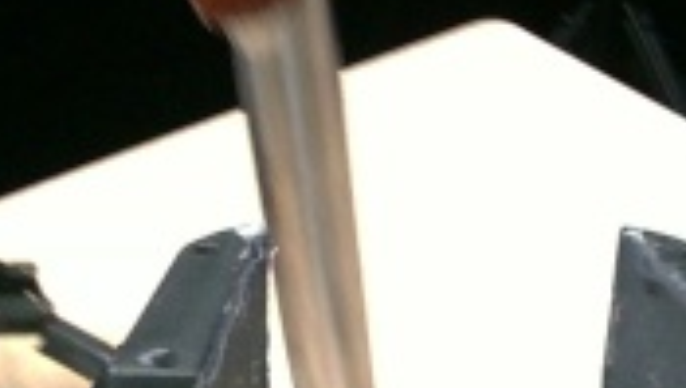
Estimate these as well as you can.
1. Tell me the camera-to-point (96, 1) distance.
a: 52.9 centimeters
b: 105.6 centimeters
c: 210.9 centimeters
b
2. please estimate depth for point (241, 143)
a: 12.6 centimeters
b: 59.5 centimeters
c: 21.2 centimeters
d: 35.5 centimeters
b
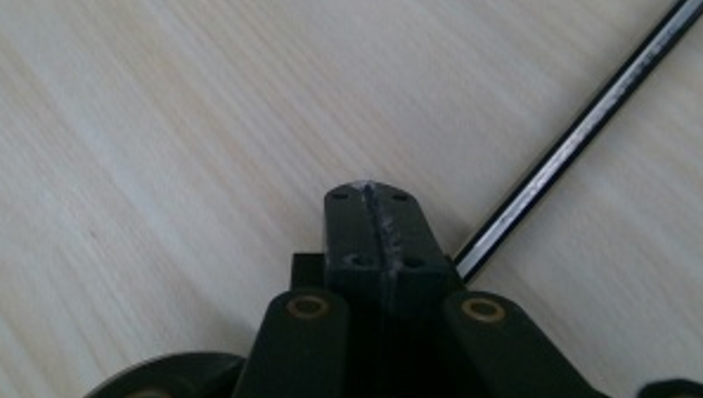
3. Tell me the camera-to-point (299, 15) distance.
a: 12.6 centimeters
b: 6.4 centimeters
a
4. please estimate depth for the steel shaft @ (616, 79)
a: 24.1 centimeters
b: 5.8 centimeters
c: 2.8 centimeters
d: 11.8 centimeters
d
